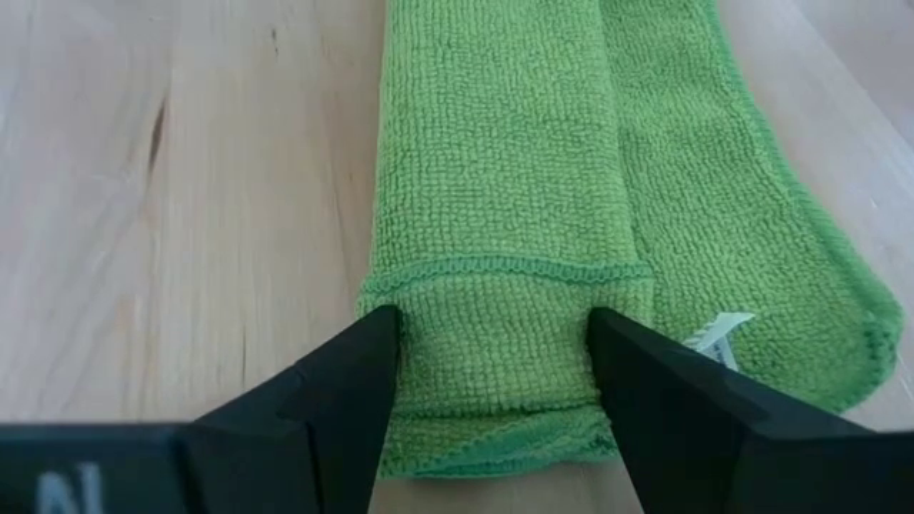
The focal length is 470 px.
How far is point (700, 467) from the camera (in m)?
0.066
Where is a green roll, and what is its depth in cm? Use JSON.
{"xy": [491, 321], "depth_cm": 10.6}
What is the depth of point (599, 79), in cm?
13.5
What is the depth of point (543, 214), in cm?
11.7
